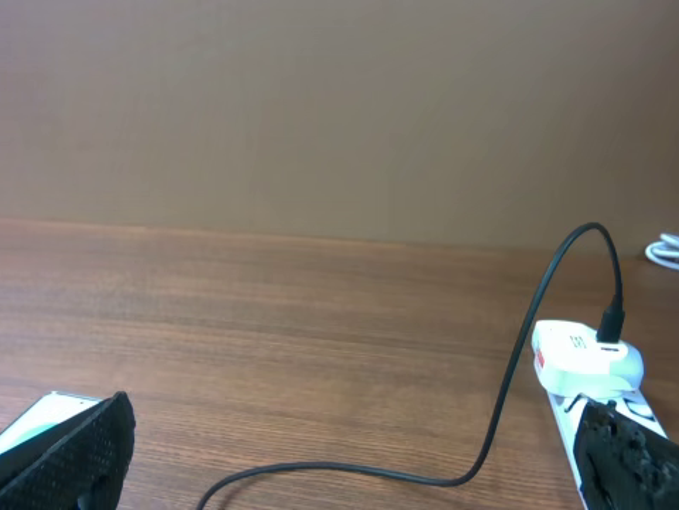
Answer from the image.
Operator: How far is the fingertip position from the phone?
Robot: Distance is 13.3 in.
